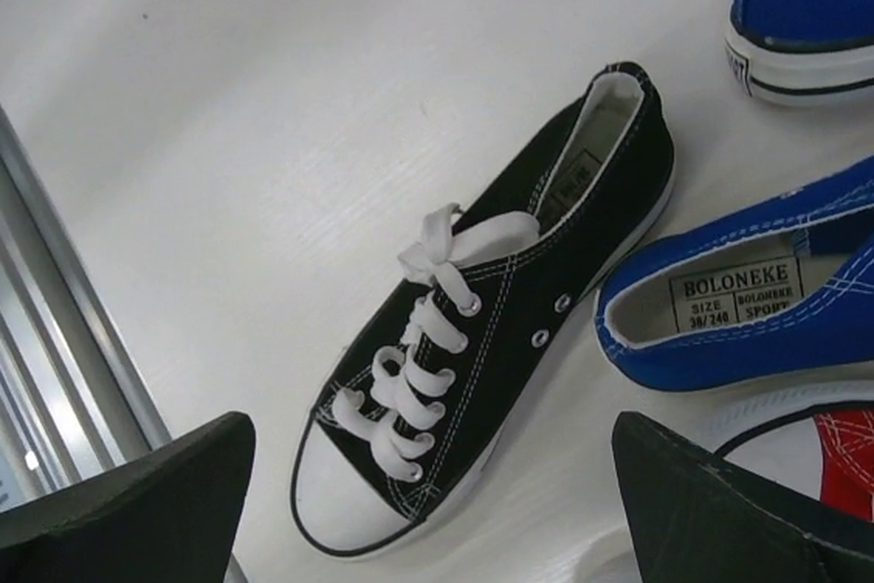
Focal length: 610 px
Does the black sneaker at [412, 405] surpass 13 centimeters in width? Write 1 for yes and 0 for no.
0

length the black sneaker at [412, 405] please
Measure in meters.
0.243

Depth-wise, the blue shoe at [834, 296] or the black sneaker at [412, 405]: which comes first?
blue shoe

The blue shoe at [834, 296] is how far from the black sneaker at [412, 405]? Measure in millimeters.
153

